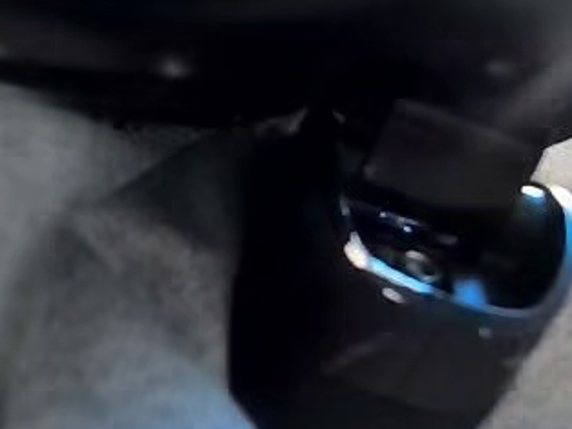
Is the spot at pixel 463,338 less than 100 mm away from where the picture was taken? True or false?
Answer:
True
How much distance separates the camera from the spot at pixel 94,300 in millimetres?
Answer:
71
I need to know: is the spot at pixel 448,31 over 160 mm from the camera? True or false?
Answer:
False
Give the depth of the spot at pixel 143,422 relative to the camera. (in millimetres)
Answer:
58
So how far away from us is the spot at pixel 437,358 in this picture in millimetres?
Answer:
68
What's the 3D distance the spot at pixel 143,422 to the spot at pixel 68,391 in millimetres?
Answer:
10
